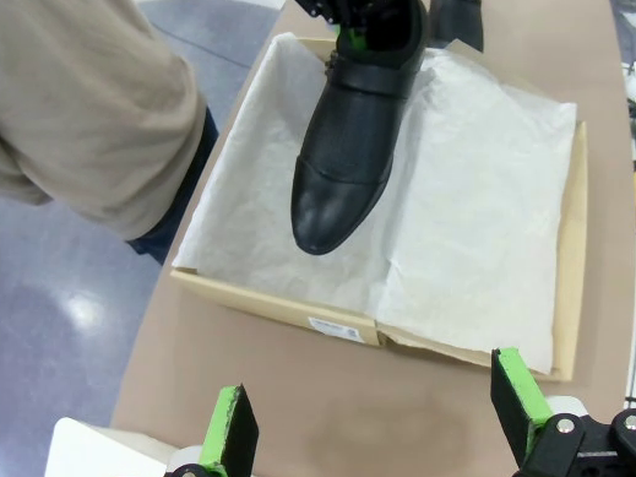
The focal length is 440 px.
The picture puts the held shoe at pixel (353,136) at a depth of 360 millimeters.
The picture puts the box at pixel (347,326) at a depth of 401 millimeters.
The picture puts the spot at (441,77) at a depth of 464 millimeters.
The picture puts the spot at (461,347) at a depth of 382 millimeters.
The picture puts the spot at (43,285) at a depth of 1800 millimeters.
